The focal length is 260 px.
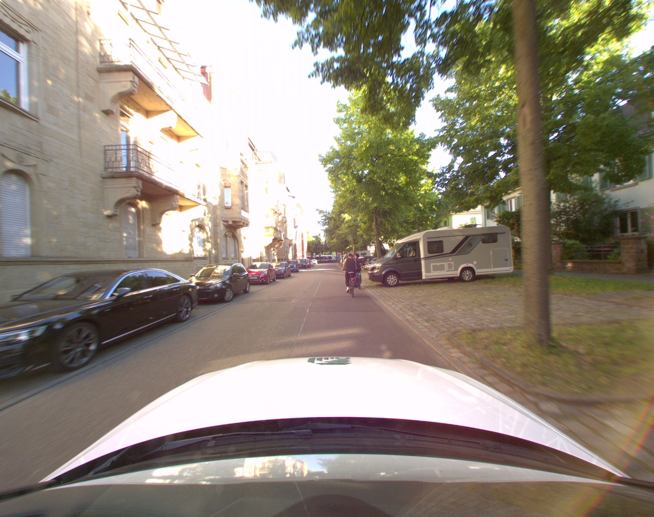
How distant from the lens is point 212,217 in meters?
17.6

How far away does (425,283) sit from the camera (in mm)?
13539

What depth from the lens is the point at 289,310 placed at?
26.2 ft

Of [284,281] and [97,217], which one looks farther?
[284,281]

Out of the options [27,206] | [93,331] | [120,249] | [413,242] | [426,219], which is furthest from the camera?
[426,219]

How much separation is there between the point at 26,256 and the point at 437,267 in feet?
47.2

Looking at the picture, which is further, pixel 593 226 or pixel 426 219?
pixel 426 219

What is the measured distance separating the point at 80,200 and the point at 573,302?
1427 centimetres

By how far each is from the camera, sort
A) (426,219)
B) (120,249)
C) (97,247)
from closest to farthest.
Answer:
(97,247), (120,249), (426,219)

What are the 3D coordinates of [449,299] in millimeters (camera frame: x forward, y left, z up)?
(8448, -3933, -1313)

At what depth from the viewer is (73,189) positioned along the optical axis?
7731 millimetres

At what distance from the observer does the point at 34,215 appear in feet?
22.3

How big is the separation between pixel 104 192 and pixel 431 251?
14.8m

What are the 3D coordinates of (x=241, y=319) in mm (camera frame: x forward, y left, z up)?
(7122, 2339, -1635)

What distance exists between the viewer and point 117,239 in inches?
363

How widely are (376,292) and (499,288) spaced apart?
4.57m

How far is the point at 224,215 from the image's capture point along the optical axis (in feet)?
60.7

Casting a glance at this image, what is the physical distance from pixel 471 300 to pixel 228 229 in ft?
55.3

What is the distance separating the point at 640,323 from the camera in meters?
4.42

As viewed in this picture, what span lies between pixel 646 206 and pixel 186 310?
2056cm

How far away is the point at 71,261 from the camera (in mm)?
7468

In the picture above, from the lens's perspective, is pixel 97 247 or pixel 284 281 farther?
pixel 284 281

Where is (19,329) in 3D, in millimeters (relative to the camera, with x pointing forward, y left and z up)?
(3419, 4044, -927)
